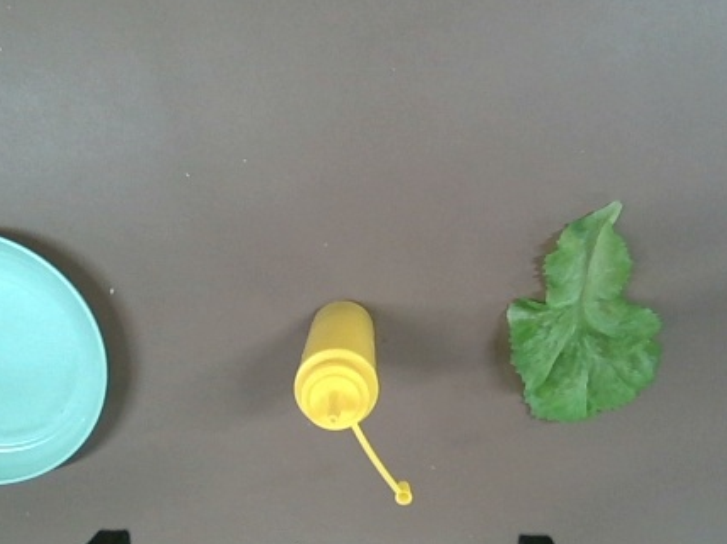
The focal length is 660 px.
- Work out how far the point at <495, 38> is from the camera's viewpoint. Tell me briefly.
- Estimated at 46.2 centimeters.
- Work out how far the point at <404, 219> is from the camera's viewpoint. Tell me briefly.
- Estimated at 48.5 centimeters.
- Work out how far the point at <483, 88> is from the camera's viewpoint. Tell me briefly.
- Estimated at 46.8 centimeters.
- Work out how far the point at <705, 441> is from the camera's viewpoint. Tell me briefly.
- Estimated at 51.9 centimeters.
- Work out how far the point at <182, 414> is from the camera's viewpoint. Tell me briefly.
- Estimated at 51.5 centimeters.
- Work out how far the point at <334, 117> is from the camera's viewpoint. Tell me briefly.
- Estimated at 47.2 centimeters.
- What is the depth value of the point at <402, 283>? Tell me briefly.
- 49.5 centimeters.
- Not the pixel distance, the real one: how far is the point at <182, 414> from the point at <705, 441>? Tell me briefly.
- Close to 42.3 centimeters.
